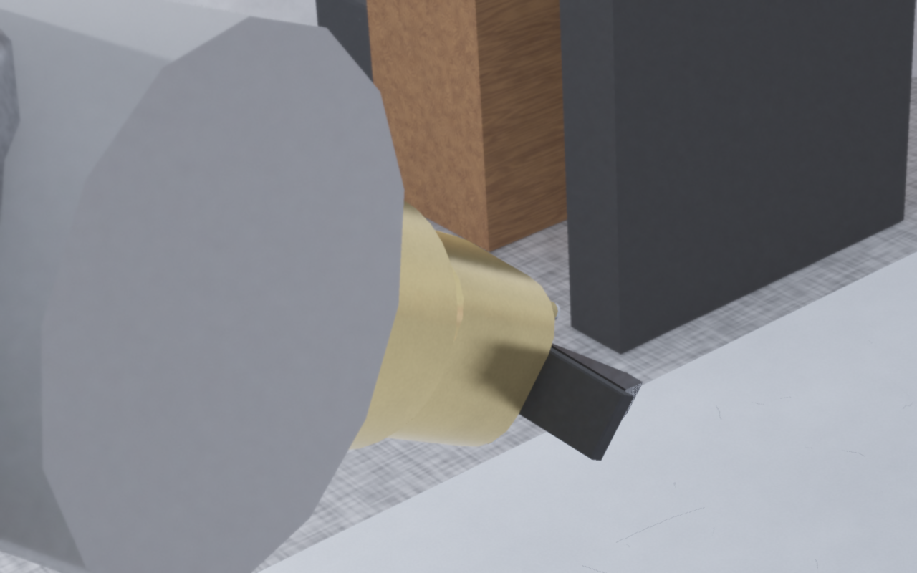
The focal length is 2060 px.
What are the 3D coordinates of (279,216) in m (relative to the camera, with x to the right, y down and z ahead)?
(-0.031, -0.012, 0.352)

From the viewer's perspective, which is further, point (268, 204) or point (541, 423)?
point (541, 423)

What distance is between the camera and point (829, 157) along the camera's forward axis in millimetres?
2372

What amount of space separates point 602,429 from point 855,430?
0.287m

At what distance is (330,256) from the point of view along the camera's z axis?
36.8cm

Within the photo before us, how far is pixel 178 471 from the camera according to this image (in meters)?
0.342

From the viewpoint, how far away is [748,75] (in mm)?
2234

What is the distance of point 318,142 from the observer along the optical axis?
357 millimetres

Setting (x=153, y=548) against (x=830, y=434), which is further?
(x=830, y=434)

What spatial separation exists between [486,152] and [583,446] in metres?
1.945

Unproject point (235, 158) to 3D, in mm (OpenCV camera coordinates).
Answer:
(-37, -21, 337)

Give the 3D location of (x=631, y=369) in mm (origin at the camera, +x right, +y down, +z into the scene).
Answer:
(188, 91, 2242)

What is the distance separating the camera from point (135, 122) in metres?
0.313

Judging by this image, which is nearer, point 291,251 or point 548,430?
point 291,251

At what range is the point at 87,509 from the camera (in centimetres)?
32.3

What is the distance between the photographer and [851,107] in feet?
7.759

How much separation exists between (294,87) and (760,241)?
2035 mm

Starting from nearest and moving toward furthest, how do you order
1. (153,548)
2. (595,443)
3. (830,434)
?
1. (153,548)
2. (595,443)
3. (830,434)

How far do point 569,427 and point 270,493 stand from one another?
14.7cm

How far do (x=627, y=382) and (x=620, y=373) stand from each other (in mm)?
17

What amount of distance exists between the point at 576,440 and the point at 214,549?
161 mm

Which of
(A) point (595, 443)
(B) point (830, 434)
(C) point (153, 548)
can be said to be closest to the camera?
(C) point (153, 548)

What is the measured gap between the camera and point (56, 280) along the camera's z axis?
305 millimetres
